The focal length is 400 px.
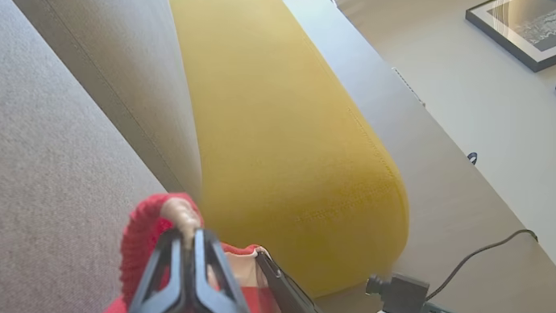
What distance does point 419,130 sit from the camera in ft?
3.610

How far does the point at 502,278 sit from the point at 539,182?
54.7 centimetres

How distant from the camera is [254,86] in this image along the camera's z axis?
0.872 m

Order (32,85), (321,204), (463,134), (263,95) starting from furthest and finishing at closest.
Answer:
(463,134)
(263,95)
(321,204)
(32,85)

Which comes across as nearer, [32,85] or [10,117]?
[10,117]

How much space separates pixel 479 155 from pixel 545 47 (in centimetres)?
55.2

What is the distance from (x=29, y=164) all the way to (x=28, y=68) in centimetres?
6.6

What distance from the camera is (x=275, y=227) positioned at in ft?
2.243

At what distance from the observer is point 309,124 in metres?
0.770

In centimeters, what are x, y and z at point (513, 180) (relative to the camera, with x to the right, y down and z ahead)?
(65.5, 7.0, 128.4)

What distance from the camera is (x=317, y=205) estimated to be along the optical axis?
2.240ft

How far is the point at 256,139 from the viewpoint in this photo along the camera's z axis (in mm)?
769

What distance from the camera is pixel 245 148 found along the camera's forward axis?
75.9cm

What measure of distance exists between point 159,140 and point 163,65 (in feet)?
0.547

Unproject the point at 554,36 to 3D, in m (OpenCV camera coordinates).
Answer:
(0.958, -0.420, 1.632)

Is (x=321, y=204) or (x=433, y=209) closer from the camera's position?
(x=321, y=204)

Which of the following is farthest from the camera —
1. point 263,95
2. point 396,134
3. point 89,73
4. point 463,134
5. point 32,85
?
point 463,134

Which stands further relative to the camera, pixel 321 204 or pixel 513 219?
pixel 513 219

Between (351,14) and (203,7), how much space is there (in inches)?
35.12

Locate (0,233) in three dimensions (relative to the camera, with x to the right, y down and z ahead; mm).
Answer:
(-97, 27, 120)

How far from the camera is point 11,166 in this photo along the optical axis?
14.1 cm

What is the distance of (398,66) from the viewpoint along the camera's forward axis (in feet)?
5.477

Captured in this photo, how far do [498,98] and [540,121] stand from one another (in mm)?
142
